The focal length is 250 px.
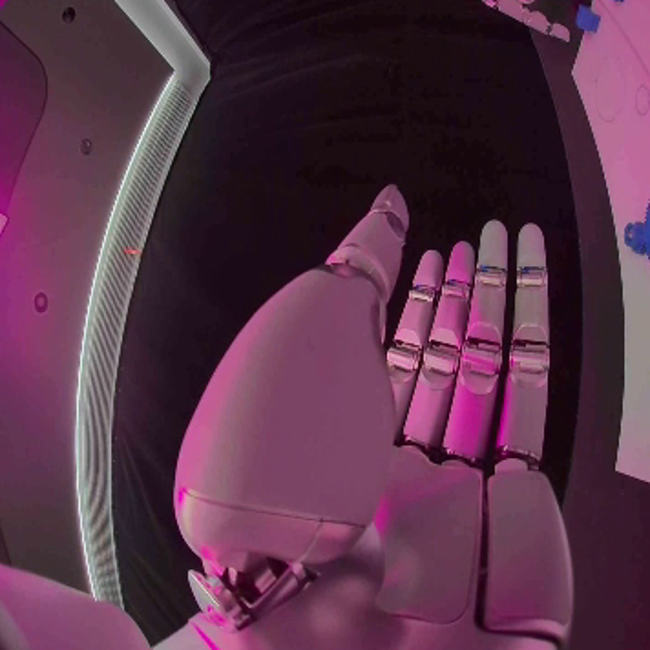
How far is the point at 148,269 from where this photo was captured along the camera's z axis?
3.615 ft

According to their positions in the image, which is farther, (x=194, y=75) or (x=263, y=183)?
(x=194, y=75)

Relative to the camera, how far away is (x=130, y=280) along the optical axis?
1.132 m

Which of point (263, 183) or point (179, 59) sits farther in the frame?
point (179, 59)

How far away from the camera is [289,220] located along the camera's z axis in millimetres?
763

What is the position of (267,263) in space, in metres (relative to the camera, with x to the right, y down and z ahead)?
(-0.185, -0.154, 0.773)

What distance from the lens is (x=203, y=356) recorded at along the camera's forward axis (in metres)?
0.846

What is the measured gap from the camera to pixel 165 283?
101.2cm

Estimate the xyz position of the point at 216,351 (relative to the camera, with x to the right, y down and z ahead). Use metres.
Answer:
(-0.376, 0.077, 0.820)

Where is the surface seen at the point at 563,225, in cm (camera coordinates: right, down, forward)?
(59.8, -19.1, 41.7)

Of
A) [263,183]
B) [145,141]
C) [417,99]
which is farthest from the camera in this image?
[145,141]

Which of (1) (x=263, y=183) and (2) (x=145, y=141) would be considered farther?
(2) (x=145, y=141)

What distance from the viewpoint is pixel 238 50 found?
1180mm

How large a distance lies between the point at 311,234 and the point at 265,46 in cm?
114.9

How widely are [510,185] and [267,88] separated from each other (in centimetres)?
108.6

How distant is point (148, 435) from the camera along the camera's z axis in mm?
951

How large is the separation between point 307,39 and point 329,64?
0.985 ft

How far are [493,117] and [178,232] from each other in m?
1.315

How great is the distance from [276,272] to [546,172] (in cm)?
84.0

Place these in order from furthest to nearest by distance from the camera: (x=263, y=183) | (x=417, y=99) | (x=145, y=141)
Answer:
(x=145, y=141), (x=263, y=183), (x=417, y=99)

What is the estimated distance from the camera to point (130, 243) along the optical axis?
43.39 inches

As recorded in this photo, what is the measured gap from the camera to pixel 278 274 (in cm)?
74.9

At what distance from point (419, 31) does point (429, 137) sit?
0.518 meters
